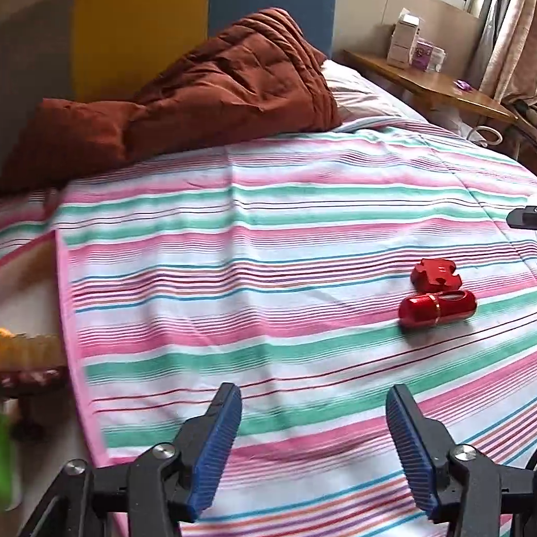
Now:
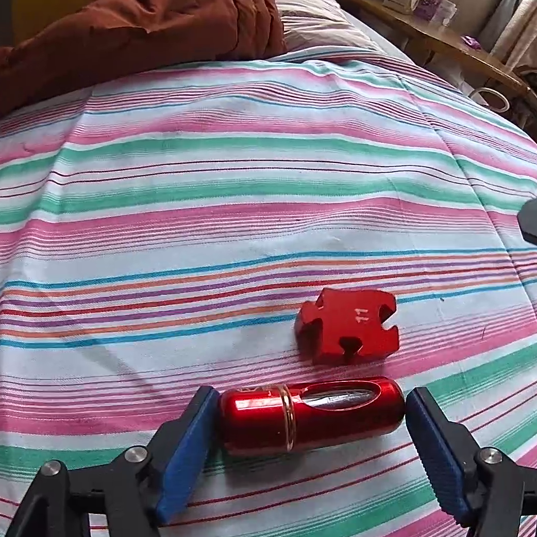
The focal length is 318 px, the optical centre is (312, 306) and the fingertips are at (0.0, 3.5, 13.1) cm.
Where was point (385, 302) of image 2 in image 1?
[451, 264]
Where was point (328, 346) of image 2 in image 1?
[431, 281]
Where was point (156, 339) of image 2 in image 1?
[345, 286]
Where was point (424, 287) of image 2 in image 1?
[466, 262]
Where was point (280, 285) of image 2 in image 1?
[397, 261]
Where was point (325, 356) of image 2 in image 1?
[431, 286]
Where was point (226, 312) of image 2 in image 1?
[375, 273]
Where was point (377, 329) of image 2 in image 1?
[450, 275]
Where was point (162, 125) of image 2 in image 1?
[297, 178]
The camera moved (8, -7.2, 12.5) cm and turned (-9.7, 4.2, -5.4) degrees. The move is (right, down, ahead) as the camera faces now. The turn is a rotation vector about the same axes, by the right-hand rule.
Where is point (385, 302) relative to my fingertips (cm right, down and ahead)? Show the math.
Same point in image 1: (451, 264)
Lens distortion: large, but it mostly cancels out here
Without the rotation = (451, 264) rotated by (9.7, -4.2, 5.4) degrees = (434, 222)
Shift in y = 222 - 302 = -80 px
Pixels from centre = 222 - 306 = -84 px
Depth = (focal length * move down - pixels from centre * move ahead) / shift = (318 * (-7.2) - (-84) * 12.5) / (-80) = (-2289.6 - (-1050)) / (-80) = -1239.6 / (-80) = 15.5 cm
Right of the camera = (x - centre x) * depth / focal length = (385 - 312) * 15.5 / 318 = 3.6 cm
Down from the camera = (y - centre y) * depth / focal length = (302 - 306) * 15.5 / 318 = -0.2 cm
Offset = (right, down, depth) - fingertips = (3.6, -0.2, 15.5) - (0.0, 3.5, 13.1) = (3.6, -3.7, 2.4) cm
Would closing now pinch that exact spot? no
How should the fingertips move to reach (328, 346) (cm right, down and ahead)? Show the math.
Same point in image 1: (431, 281)
Lens distortion: small
Without the rotation = (431, 281) rotated by (9.7, -4.2, 5.4) degrees = (412, 237)
Shift in y = 237 - 346 = -109 px
Pixels from centre = 237 - 306 = -69 px
Depth = (focal length * move down - pixels from centre * move ahead) / shift = (318 * (-7.2) - (-69) * 12.5) / (-109) = (-2289.6 - (-862.5)) / (-109) = -1427.1 / (-109) = 13.1 cm
Right of the camera = (x - centre x) * depth / focal length = (328 - 312) * 13.1 / 318 = 0.7 cm
Down from the camera = (y - centre y) * depth / focal length = (346 - 306) * 13.1 / 318 = 1.6 cm
Offset = (right, down, depth) - fingertips = (0.7, 1.6, 13.1) - (0.0, 3.5, 13.1) = (0.7, -1.9, 0.0) cm
Would closing now pinch that exact spot? maybe
